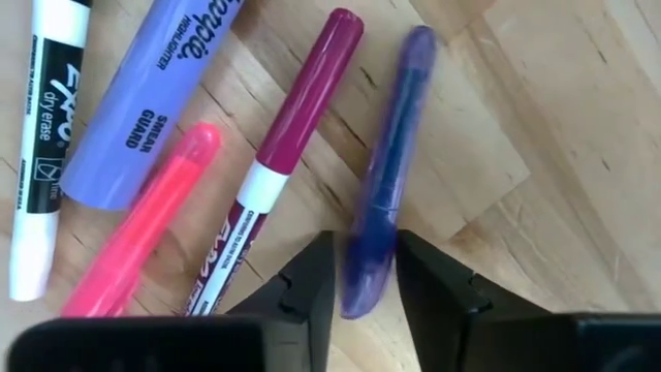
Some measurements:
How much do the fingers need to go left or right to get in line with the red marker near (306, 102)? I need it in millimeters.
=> left by 19 mm
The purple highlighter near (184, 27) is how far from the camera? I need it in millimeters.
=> 78 mm
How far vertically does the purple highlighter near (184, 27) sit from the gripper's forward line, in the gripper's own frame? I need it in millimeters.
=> up by 63 mm
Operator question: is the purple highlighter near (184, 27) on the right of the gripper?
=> no
